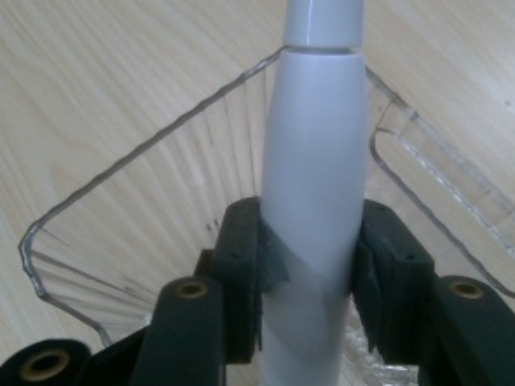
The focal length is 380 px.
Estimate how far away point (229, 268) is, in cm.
7.2
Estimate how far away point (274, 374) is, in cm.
10.3
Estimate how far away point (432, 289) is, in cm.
7.1
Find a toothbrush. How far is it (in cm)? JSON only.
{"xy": [318, 114], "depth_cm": 7.7}
